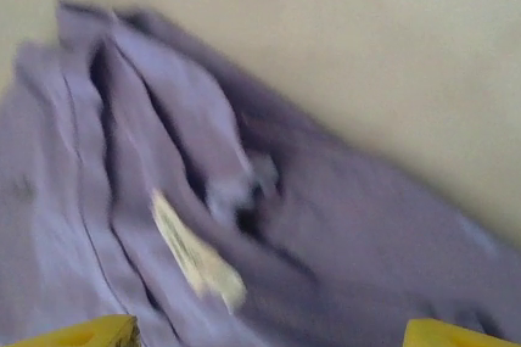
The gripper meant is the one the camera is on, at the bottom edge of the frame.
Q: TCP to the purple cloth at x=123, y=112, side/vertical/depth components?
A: 0.063 meters left, 0.002 meters up, 0.123 meters forward
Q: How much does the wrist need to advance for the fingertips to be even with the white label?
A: 0.068 meters
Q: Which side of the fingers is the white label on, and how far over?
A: 0.022 meters left
